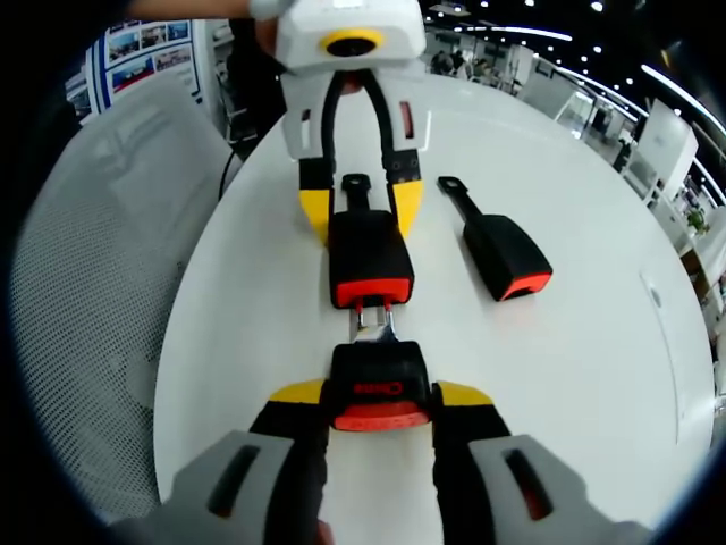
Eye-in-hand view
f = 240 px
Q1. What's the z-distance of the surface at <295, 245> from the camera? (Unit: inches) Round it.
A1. around 7 in

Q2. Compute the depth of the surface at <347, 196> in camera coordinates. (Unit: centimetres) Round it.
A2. around 21 cm

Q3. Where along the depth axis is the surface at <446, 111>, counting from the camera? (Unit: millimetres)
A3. around 434 mm

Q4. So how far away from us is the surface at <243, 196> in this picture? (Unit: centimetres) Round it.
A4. around 22 cm

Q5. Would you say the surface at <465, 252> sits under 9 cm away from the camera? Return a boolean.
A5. false

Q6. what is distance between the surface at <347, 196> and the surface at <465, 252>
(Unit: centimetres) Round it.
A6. around 12 cm

